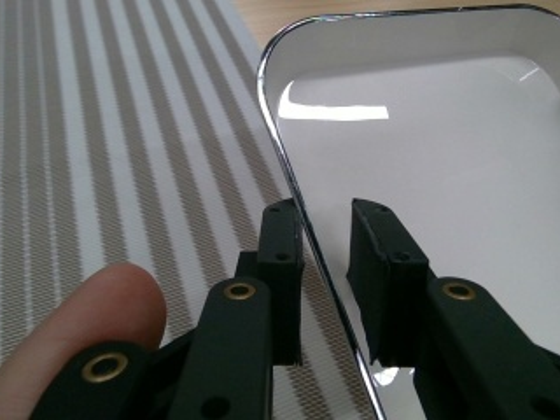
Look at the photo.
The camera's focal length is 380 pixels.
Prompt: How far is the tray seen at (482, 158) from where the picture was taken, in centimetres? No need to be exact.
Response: 15cm

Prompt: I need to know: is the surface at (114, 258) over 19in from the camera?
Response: No

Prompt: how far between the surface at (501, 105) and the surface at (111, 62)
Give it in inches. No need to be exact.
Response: 10in

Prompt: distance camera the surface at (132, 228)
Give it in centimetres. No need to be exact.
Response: 21cm

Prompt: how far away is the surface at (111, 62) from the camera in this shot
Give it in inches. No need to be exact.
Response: 11in

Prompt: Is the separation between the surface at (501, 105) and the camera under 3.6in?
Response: No

